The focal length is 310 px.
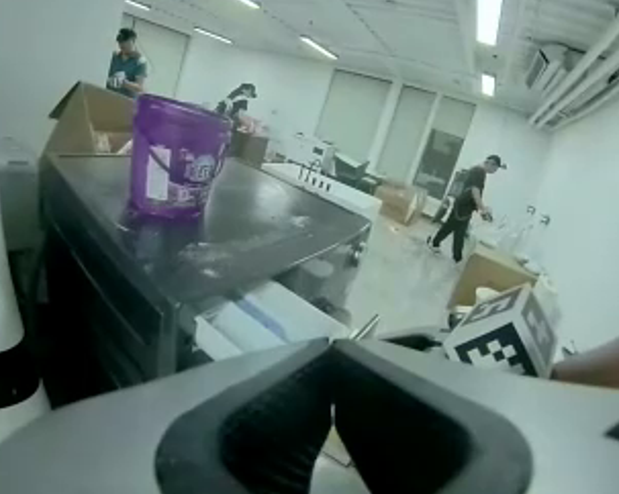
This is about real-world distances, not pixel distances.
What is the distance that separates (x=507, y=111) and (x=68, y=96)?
17.322 ft

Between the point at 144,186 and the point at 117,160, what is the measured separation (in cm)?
28.6

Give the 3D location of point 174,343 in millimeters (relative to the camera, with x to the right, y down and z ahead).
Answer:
(-157, 117, 351)

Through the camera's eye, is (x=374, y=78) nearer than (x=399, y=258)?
No

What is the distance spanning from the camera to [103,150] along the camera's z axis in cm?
105.5

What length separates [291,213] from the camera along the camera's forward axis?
0.689 m

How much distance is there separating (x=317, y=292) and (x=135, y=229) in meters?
0.342

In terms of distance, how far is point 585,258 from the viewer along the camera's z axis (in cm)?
199.3

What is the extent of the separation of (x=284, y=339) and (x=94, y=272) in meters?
0.311

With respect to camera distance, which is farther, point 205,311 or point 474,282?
point 474,282

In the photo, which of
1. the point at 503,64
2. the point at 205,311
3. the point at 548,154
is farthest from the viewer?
the point at 548,154

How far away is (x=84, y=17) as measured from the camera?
1.059 metres

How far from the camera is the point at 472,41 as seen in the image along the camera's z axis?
105.43 inches

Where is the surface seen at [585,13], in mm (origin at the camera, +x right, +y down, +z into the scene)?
(2248, -1785, 1476)

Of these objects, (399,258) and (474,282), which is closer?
(474,282)

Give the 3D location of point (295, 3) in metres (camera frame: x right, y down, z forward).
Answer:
(-0.256, -3.515, 3.598)

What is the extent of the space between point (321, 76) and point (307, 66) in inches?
12.65

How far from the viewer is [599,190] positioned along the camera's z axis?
6.668 ft

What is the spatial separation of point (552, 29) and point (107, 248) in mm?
3610

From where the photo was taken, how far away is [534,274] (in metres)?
2.432

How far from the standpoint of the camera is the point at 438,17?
268.9 centimetres

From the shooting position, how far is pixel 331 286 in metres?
0.673

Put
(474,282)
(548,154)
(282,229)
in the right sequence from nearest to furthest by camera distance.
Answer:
(282,229) < (474,282) < (548,154)
